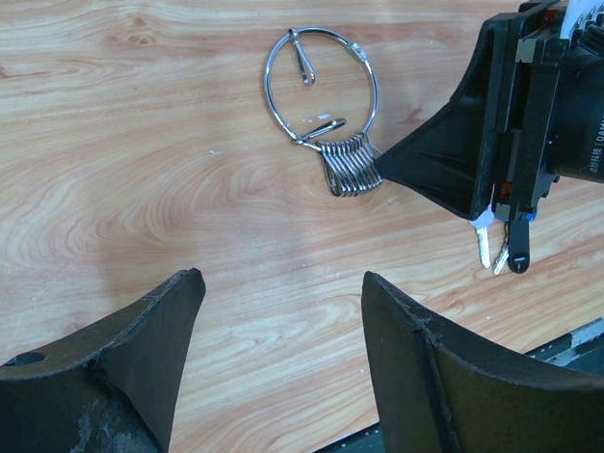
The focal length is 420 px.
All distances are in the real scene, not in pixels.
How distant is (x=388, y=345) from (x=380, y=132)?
0.697 ft

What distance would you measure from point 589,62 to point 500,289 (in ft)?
0.643

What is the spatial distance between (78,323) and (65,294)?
0.055 ft

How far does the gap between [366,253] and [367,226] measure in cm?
1.9

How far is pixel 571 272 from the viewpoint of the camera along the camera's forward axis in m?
0.374

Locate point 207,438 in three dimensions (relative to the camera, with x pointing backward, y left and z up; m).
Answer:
(-0.238, 0.055, -0.124)

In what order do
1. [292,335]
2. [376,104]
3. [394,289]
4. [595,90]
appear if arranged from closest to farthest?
[394,289]
[595,90]
[292,335]
[376,104]

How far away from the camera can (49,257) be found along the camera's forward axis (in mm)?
210

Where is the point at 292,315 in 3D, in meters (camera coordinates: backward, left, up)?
(-0.264, 0.006, -0.057)

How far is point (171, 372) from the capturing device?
4.47 inches

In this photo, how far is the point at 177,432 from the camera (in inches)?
9.12

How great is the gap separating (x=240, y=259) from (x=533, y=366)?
194mm

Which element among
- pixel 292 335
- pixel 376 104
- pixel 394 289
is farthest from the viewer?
pixel 376 104

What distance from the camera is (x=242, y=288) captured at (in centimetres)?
25.2

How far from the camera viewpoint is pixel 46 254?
0.210 meters

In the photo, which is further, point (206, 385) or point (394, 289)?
point (206, 385)

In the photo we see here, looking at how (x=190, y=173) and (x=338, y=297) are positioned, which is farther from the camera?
(x=338, y=297)

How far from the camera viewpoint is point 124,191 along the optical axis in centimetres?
22.7

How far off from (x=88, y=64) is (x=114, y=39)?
21 mm

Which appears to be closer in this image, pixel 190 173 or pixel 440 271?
pixel 190 173

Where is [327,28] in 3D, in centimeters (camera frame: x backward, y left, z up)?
(-28.6, -1.7, 13.5)

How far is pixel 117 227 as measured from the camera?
0.225 m

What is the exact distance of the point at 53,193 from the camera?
0.698 feet
